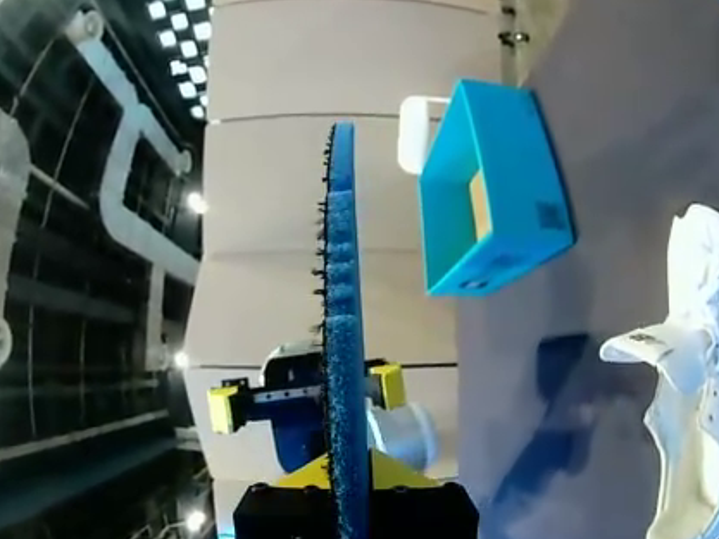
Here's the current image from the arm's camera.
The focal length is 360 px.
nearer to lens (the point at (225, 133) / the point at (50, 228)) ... the point at (225, 133)
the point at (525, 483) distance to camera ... 0.54 meters
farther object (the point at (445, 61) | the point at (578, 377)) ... the point at (445, 61)
